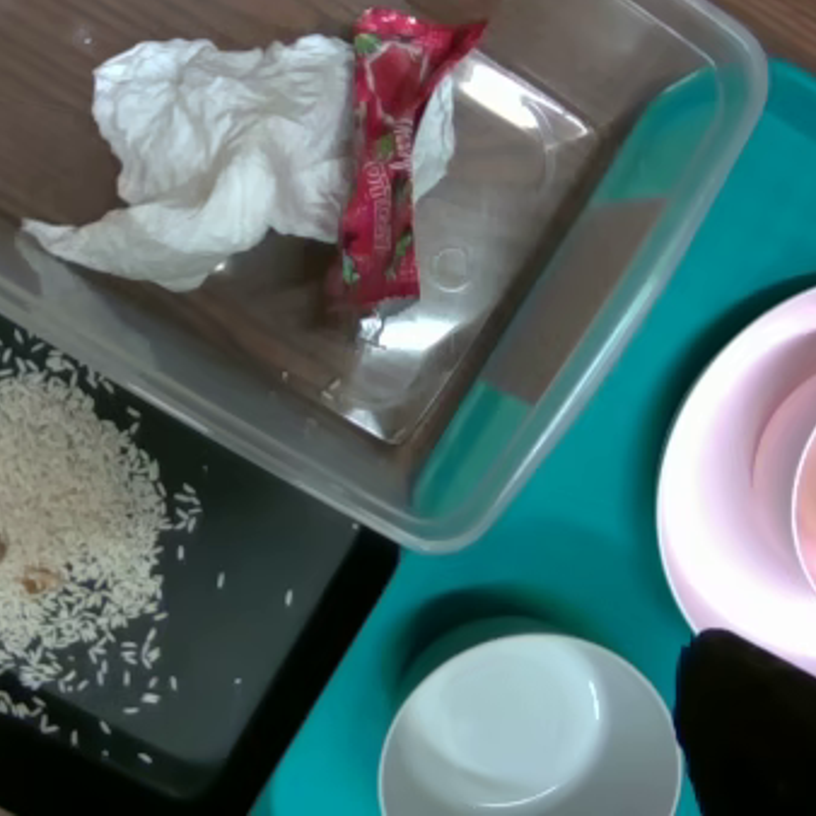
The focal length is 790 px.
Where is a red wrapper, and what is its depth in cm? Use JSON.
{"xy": [409, 47], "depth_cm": 29.5}
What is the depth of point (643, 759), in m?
0.33
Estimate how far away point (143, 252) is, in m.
0.29
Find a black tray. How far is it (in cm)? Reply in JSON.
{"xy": [252, 648], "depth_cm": 34.9}
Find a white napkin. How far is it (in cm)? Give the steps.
Location: (225, 124)
Endpoints: (184, 41), (191, 287)
Span in pixels = √((191 − 184)² + (287 − 41)²) = 246 px
Physical span ≈ 9.5 cm
Depth = focal length × physical span / span in pixels = 790 × 9.5 / 246 = 30.5 cm
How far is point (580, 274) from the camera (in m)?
0.28
